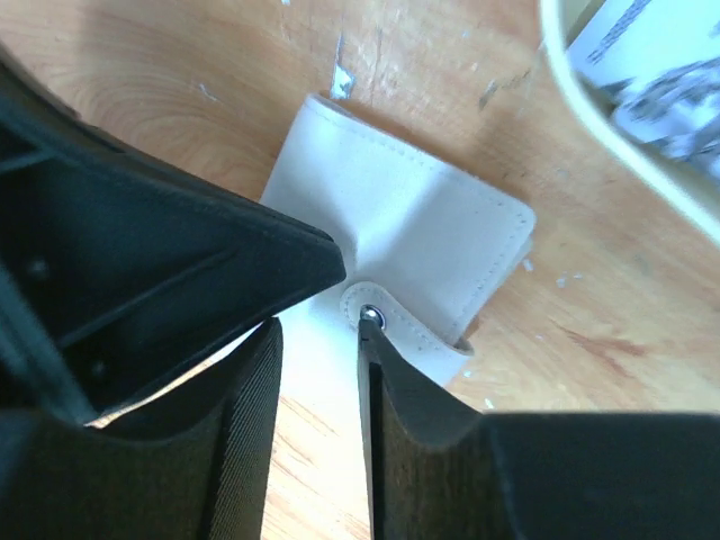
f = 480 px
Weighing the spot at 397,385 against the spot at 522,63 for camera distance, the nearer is the spot at 397,385.
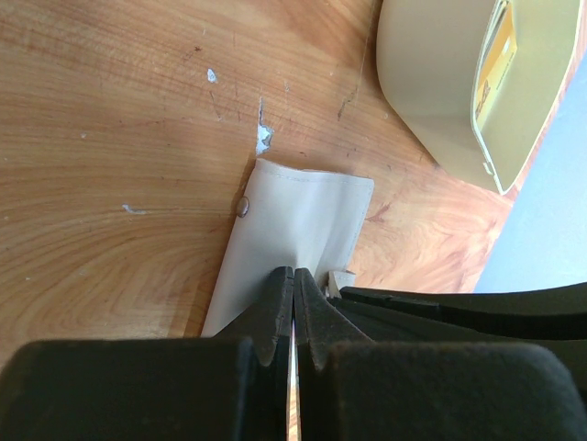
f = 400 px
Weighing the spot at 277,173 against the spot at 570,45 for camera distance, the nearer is the spot at 277,173.
